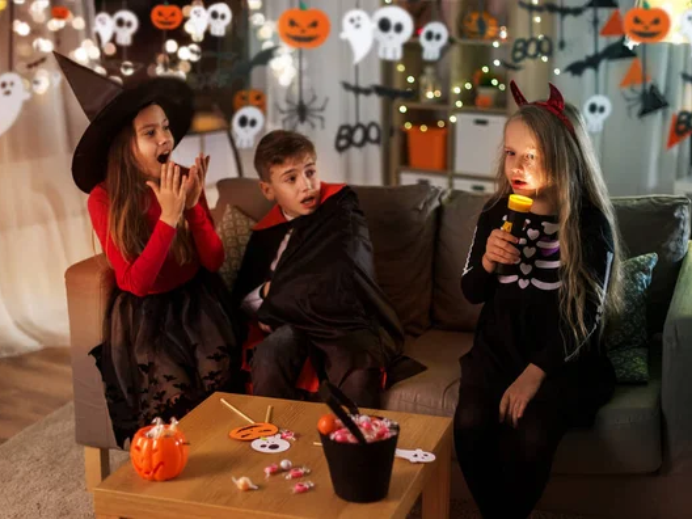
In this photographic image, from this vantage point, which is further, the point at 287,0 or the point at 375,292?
the point at 287,0

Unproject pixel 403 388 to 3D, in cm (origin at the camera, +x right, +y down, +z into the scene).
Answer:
(15, 33, 255)

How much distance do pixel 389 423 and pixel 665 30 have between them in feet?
10.3

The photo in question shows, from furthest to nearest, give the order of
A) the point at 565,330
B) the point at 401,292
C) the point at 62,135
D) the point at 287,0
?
the point at 287,0 → the point at 62,135 → the point at 401,292 → the point at 565,330

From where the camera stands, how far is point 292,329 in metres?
2.65

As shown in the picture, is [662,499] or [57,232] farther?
[57,232]

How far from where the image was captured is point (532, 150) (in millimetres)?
2368

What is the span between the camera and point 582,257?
2.37 metres

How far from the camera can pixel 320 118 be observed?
537 centimetres

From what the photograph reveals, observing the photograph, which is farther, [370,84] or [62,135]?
[370,84]

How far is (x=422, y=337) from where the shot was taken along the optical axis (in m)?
2.90

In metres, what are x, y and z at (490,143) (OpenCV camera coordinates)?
(0.77, -0.62, 5.29)

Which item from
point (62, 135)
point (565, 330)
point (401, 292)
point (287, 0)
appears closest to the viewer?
point (565, 330)

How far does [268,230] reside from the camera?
2864mm

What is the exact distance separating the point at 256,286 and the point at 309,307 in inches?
9.9

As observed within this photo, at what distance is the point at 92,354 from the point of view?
272cm

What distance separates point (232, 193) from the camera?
3114mm

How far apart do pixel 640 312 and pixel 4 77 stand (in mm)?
2656

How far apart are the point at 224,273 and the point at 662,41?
249cm

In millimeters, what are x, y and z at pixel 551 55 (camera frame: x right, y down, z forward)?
(1057, -1050, 5127)

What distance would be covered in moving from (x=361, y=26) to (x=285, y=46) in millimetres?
405

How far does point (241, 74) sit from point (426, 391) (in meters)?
2.95

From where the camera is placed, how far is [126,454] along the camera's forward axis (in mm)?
3023
